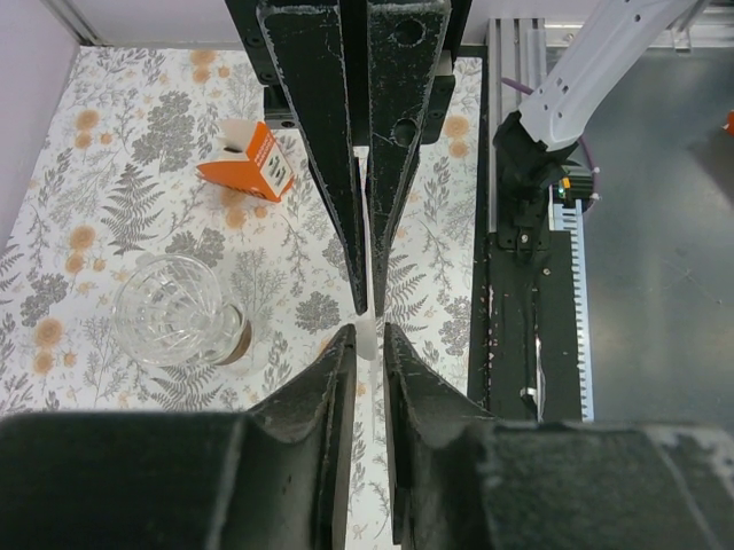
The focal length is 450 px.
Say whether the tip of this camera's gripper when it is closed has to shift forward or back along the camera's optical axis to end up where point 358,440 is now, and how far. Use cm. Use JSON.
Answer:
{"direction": "forward", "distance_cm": 41.6}

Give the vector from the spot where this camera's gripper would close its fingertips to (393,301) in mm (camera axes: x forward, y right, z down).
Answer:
(465, 29, 15)

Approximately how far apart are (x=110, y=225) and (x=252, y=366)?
1.053 ft

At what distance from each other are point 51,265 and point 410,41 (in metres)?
0.738

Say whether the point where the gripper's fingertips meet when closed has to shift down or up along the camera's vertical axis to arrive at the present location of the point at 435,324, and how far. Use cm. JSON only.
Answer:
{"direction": "down", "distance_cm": 4.5}

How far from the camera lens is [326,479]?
0.226 ft

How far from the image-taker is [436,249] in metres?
0.633

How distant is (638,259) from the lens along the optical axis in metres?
0.605

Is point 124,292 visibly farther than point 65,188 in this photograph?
No

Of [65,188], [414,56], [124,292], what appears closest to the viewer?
[414,56]

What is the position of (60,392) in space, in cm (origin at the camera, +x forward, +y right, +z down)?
(60.9, -43.0, 15.9)

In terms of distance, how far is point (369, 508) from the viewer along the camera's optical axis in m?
0.541

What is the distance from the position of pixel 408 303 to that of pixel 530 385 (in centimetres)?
18.7

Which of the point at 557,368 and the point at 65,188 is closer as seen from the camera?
the point at 557,368

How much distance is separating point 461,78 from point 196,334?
1.853 feet

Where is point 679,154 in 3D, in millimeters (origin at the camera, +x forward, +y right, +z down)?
(646, 444, -178)

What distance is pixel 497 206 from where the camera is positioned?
25.03 inches

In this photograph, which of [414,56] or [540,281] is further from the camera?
[540,281]

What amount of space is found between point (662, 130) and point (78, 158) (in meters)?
0.909

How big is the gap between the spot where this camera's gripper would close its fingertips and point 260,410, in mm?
73

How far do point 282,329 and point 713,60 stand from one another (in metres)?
0.772

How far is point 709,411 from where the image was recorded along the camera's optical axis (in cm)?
54.3

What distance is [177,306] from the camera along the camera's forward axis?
42.6cm

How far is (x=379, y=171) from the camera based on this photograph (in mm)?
153

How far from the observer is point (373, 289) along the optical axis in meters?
0.181

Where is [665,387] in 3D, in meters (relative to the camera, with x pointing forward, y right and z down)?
(0.554, 0.364, 0.139)

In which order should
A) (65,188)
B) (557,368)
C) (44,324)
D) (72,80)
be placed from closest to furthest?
(557,368) → (44,324) → (65,188) → (72,80)
